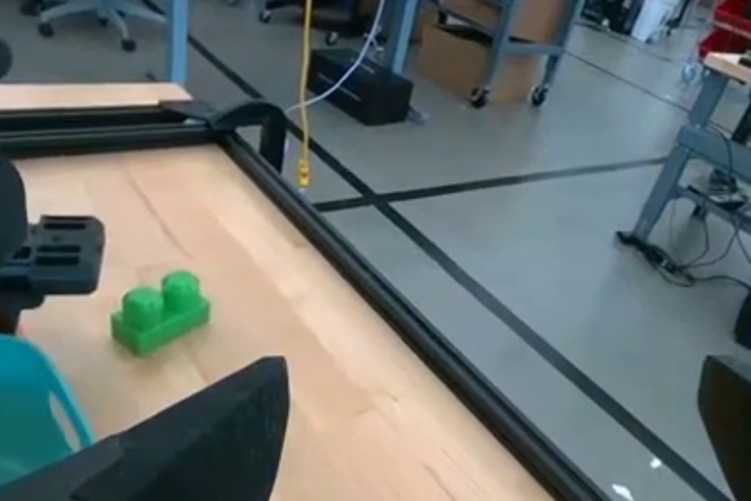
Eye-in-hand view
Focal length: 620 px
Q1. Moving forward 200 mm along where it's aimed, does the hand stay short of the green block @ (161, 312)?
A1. Yes

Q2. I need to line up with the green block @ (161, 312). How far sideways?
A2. Left by 206 mm

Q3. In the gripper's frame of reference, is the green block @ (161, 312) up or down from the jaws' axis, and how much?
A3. Down by 123 mm

